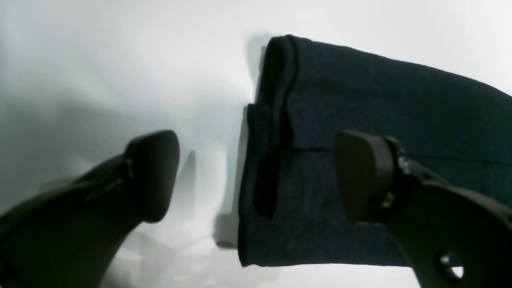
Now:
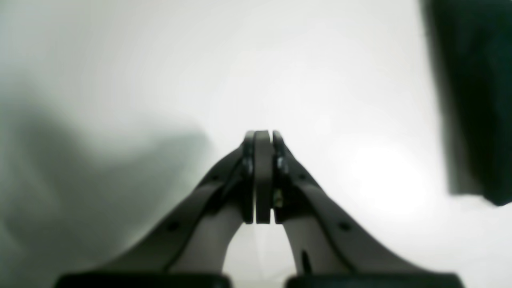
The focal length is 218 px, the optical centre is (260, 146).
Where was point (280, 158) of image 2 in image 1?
on the gripper
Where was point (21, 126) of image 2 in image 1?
out of view
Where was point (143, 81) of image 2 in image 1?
[144, 106]
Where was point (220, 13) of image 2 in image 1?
[251, 53]
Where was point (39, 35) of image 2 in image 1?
out of view
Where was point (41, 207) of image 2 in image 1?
out of view
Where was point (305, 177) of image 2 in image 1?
on the gripper
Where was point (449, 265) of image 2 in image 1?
out of view
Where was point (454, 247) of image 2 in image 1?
out of view
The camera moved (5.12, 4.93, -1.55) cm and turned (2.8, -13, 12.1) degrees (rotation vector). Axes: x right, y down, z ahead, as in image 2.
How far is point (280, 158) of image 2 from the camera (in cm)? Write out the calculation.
Match in image 1: it moves with the camera, so can't triangulate
Depth by eye ≈ 9.2 cm
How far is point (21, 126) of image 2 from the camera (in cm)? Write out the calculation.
Match in image 1: out of view, so can't triangulate
Depth by eye ≈ 19.1 cm
